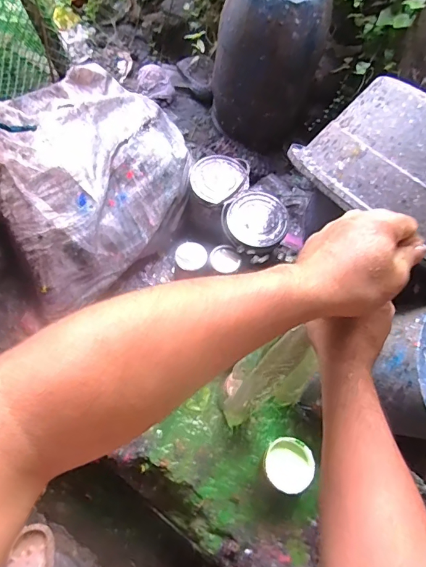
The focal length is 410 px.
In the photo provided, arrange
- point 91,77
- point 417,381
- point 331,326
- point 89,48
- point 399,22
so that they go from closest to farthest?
point 331,326, point 417,381, point 399,22, point 91,77, point 89,48

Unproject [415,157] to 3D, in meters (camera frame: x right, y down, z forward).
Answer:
(0.383, -0.239, 0.771)

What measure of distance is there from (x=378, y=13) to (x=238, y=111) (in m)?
0.481

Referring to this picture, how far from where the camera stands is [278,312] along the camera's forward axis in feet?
1.000

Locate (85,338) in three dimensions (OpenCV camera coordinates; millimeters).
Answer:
(-71, 31, 229)

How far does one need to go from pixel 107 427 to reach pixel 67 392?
4.1cm

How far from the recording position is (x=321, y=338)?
0.427 metres

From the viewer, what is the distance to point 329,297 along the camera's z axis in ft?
1.076

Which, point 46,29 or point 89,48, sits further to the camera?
point 89,48

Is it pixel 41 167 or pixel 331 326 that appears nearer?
pixel 331 326

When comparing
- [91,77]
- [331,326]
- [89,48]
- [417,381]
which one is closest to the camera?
[331,326]

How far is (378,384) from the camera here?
82.4 centimetres

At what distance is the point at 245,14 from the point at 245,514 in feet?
4.365

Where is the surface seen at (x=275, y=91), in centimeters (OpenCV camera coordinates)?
(19.3, -60.0, 125.2)

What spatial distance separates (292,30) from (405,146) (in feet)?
1.839

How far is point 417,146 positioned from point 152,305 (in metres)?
0.718

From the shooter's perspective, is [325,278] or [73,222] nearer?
[325,278]

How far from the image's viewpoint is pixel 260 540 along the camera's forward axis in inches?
41.49

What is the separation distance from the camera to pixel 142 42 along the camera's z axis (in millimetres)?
1662

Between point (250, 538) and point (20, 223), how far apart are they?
3.305 ft

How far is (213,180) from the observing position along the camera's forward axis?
1198 millimetres

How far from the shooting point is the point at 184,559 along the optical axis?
1306mm

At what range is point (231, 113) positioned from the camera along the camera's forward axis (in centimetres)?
138.6
